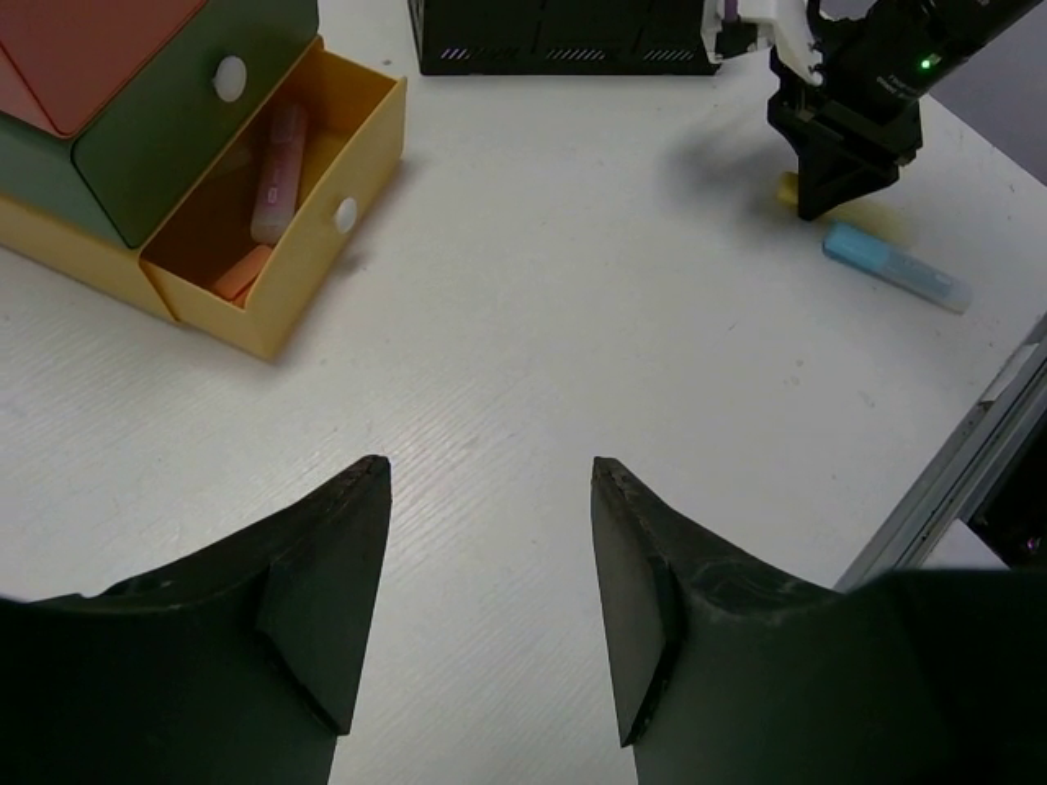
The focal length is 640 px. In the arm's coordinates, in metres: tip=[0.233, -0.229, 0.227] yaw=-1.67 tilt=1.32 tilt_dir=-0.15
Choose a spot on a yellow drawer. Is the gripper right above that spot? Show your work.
Yellow drawer: at (354, 105)
Where the gripper would land: (428, 598)
Gap right in the image ≈ -0.071 m
Gap up in the image ≈ 0.307 m
Image right, in the arm's axes = (cos(yaw), sin(yaw)) = (cos(-1.67), sin(-1.67)) = (-0.099, -0.995)
Image up, in the arm's axes = (-sin(yaw), cos(yaw)) = (0.995, -0.099)
Move = gap right × image right + gap up × image up = -0.071 × (-0.099, -0.995) + 0.307 × (0.995, -0.099) = (0.312, 0.040) m
Target = tip + move = (0.233, -0.229) + (0.312, 0.040) = (0.545, -0.189) m
Distance to move = √(0.312² + 0.040²) = 0.315 m
Lined up (within 0.02 m)? 0.315 ≥ 0.02, so no
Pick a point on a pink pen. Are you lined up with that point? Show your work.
Pink pen: at (282, 167)
Where the gripper would land: (428, 598)
Gap right in the image ≈ -0.109 m
Gap up in the image ≈ 0.251 m
Image right, in the arm's axes = (cos(yaw), sin(yaw)) = (cos(-1.67), sin(-1.67)) = (-0.099, -0.995)
Image up, in the arm's axes = (-sin(yaw), cos(yaw)) = (0.995, -0.099)
Move = gap right × image right + gap up × image up = -0.109 × (-0.099, -0.995) + 0.251 × (0.995, -0.099) = (0.261, 0.084) m
Target = tip + move = (0.233, -0.229) + (0.261, 0.084) = (0.494, -0.145) m
Distance to move = √(0.261² + 0.084²) = 0.274 m
Lined up (within 0.02 m)? 0.274 ≥ 0.02, so no
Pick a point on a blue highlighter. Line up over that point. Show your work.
Blue highlighter: at (844, 244)
Where the gripper would land: (428, 598)
Gap right in the image ≈ 0.290 m
Gap up in the image ≈ 0.257 m
Image right, in the arm's axes = (cos(yaw), sin(yaw)) = (cos(-1.67), sin(-1.67)) = (-0.099, -0.995)
Image up, in the arm's axes = (-sin(yaw), cos(yaw)) = (0.995, -0.099)
Move = gap right × image right + gap up × image up = 0.290 × (-0.099, -0.995) + 0.257 × (0.995, -0.099) = (0.227, -0.314) m
Target = tip + move = (0.233, -0.229) + (0.227, -0.314) = (0.460, -0.543) m
Distance to move = √(0.227² + (-0.314)²) = 0.387 m
Lined up before the move (within 0.02 m)? 0.387 ≥ 0.02, so no
